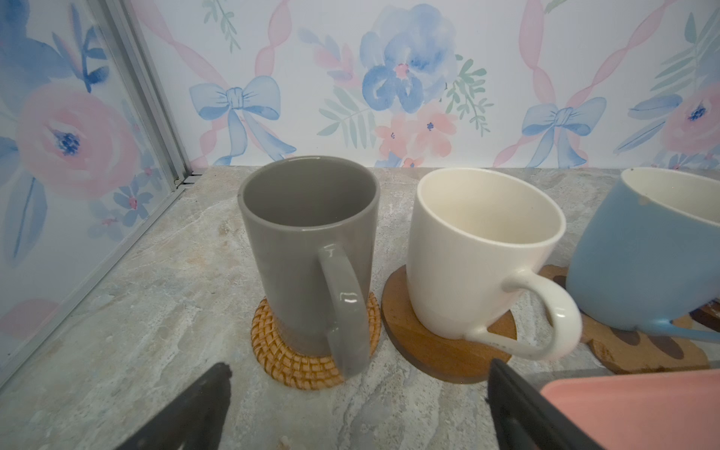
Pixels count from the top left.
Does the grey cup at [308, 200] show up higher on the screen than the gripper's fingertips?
Yes.
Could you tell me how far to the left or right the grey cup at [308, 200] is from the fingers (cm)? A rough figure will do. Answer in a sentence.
With respect to the gripper tips, the lateral displacement of the grey cup at [308, 200] is 3 cm to the left.
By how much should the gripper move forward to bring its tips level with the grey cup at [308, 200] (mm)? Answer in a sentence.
For the fingertips to be even with the grey cup at [308, 200], the arm must advance 104 mm.
